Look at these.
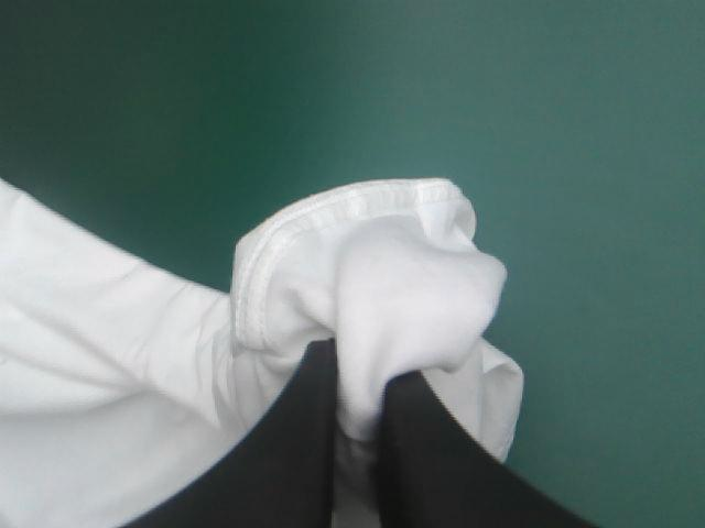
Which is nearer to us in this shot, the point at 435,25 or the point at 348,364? The point at 348,364
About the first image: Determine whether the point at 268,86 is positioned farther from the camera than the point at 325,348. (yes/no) Yes
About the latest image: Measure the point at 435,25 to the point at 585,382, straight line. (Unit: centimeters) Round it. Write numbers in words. Twenty-three centimetres
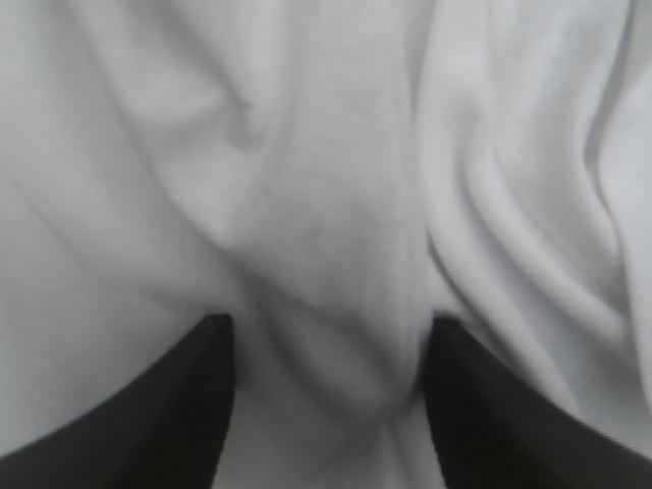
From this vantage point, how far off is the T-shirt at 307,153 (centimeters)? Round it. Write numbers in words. Ten centimetres
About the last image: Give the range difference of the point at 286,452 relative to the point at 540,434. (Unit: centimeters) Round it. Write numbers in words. Six centimetres
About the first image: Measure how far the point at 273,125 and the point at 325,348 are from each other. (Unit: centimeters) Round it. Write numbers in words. Twenty-six centimetres
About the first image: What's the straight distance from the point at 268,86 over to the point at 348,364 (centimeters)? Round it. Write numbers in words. Twenty-nine centimetres
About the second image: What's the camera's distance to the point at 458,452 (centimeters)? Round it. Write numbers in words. Ten centimetres
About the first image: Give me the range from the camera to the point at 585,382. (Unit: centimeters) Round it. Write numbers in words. Twenty-nine centimetres
